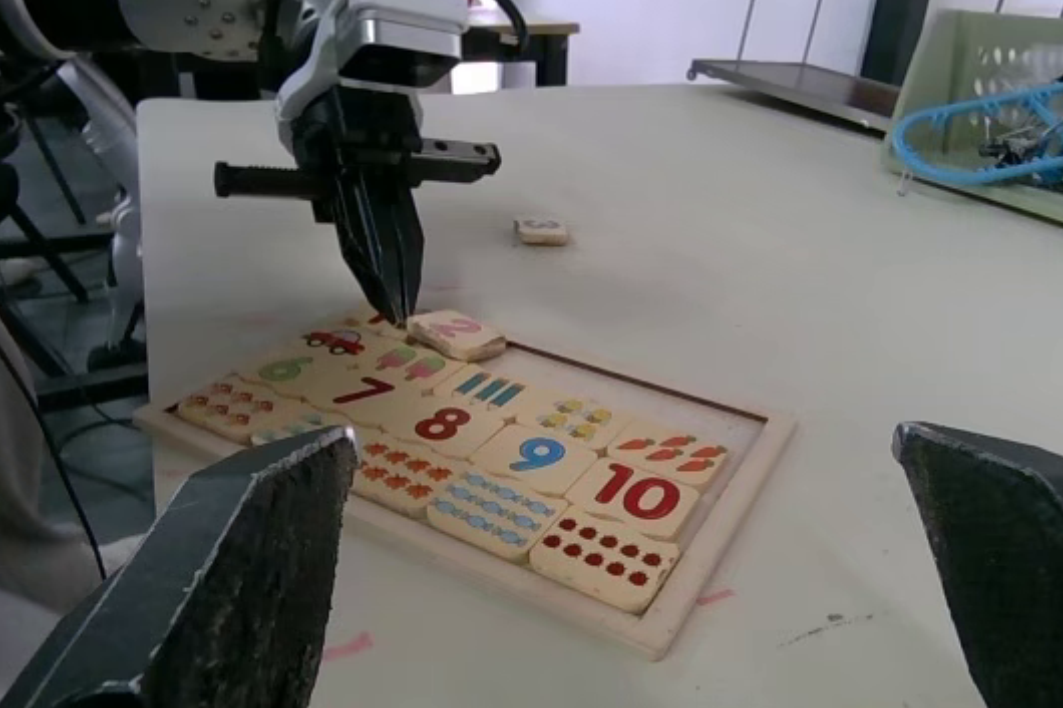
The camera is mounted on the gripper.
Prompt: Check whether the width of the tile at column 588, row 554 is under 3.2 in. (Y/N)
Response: Y

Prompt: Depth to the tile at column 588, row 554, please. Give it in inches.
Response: 8.6 in

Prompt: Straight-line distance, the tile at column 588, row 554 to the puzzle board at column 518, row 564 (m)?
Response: 0.020 m

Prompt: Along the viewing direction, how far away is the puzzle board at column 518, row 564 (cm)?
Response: 21.7 cm

